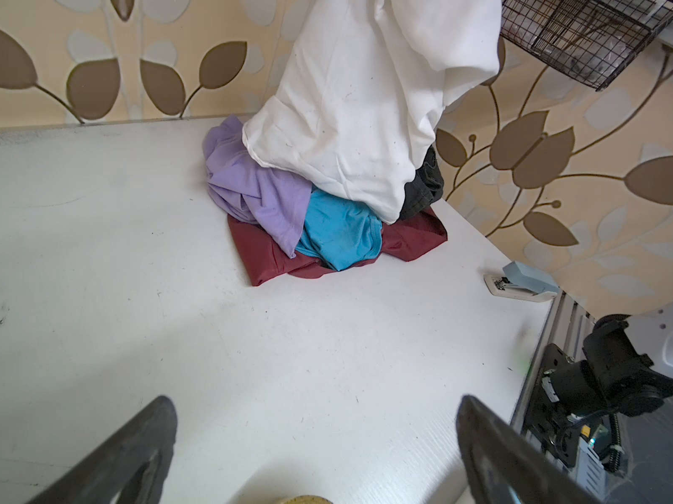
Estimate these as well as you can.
1. From the camera, how far is the spot at x=293, y=324?
I'd say 13.9 in.
2. In this picture, how far from the camera is the spot at x=148, y=389?
Estimated at 9.9 in.
3. Depth check: is the spot at x=72, y=52 in front of the spot at x=357, y=28 from the camera's point of view? True or false?
false
4. From this vantage point, how far off is the spot at x=292, y=165?
14.9 in from the camera.
5. what is distance of the spot at x=452, y=484 to the camera
The camera is 12.5 in from the spot at x=452, y=484.
6. The spot at x=229, y=110 is less than 30 in from camera, true? True or false?
true
7. What's the distance between the spot at x=148, y=389 and the spot at x=292, y=165?
approx 11.3 in
8. The spot at x=293, y=324 from the spot at x=452, y=484, distance?
About 9.4 in, straight-line.
